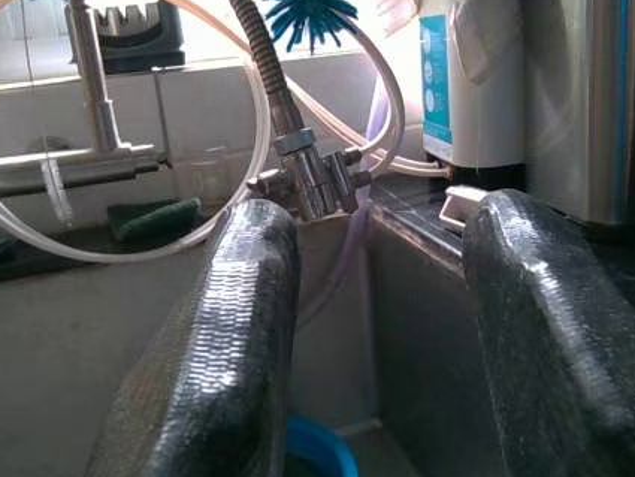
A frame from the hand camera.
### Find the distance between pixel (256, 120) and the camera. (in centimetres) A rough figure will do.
The camera is 52 cm from pixel (256, 120).

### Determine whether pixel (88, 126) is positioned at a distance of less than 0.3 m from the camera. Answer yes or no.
No

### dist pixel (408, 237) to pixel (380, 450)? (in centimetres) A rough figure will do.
It comes to 23 cm.

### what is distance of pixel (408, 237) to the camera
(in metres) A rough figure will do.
I'd estimate 0.44 m.

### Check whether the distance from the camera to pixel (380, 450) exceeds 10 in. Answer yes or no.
Yes

